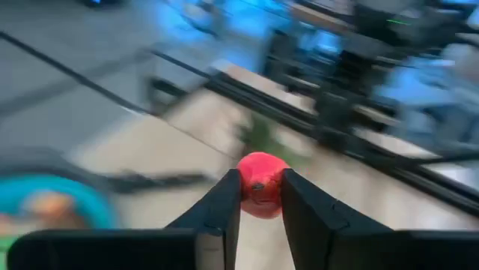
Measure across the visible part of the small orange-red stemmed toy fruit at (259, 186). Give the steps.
True span: about 2.7 cm
Edge pixels: (254, 215), (265, 153)
Span in pixels = sqrt((265 - 254)^2 + (215 - 153)^2) = 63 px
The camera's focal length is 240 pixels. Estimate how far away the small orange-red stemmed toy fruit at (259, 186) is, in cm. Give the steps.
Distance = focal length * true span / span in pixels = 240 * 2.7 / 63 = 10.3 cm
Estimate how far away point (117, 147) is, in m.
0.397
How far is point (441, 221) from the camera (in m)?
0.493
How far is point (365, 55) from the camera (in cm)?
31.9
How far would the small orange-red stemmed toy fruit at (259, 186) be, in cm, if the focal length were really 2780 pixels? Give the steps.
Distance = focal length * true span / span in pixels = 2780 * 2.7 / 63 = 119.1 cm
